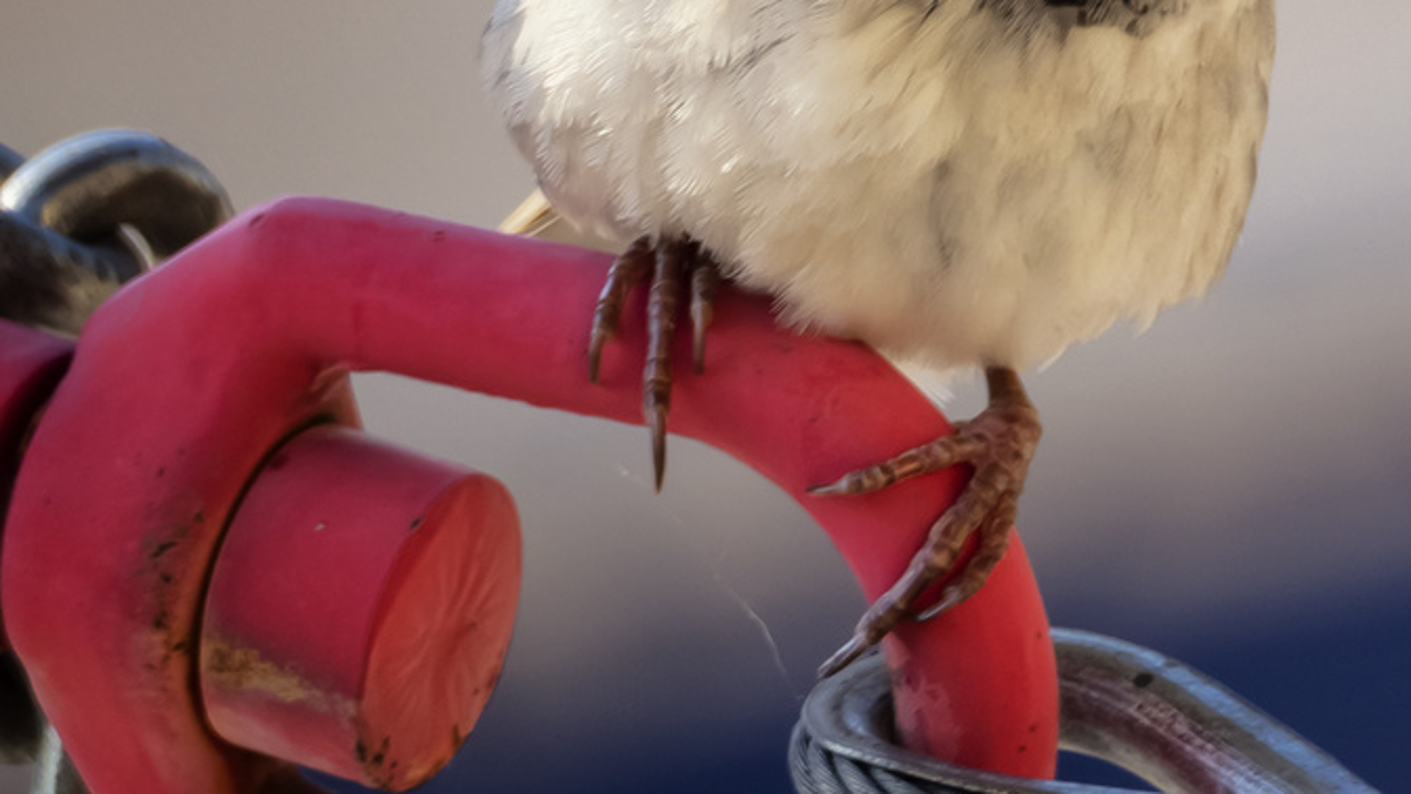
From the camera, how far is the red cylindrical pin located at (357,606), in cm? 27.3cm
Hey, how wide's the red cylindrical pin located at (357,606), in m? 0.025m
